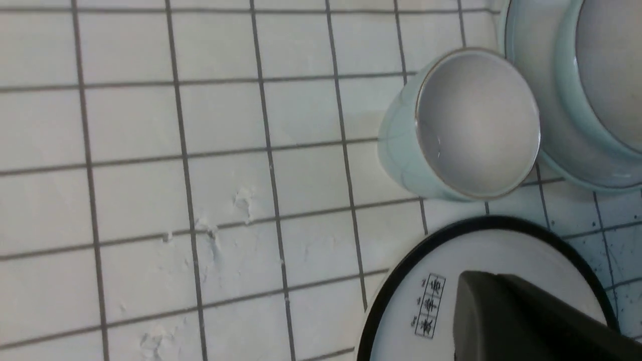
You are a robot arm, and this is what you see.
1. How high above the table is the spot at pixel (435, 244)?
about 2.0 centimetres
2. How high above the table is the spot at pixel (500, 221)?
about 2.1 centimetres
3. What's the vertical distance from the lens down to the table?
about 25.8 centimetres
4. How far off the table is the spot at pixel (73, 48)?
about 0.0 centimetres
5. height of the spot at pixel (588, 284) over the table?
about 2.0 centimetres
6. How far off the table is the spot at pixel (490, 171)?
about 6.4 centimetres
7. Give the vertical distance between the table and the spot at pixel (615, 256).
about 0.0 centimetres
